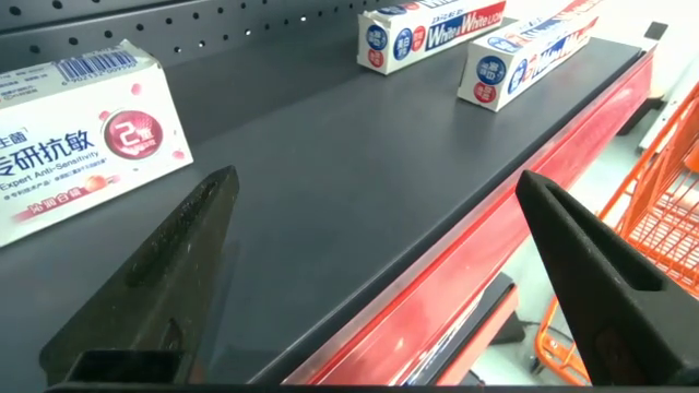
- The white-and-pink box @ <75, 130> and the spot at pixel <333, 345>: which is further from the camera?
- the white-and-pink box @ <75, 130>
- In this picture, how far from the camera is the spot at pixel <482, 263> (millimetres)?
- about 217mm
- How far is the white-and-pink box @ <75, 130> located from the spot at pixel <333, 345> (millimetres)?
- about 168mm
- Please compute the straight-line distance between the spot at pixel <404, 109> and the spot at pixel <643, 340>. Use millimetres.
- about 237mm
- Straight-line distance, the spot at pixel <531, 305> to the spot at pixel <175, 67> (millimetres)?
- about 1073mm
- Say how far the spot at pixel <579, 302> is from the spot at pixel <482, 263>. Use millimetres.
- about 127mm
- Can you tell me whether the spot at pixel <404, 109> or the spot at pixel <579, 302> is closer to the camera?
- the spot at pixel <579, 302>
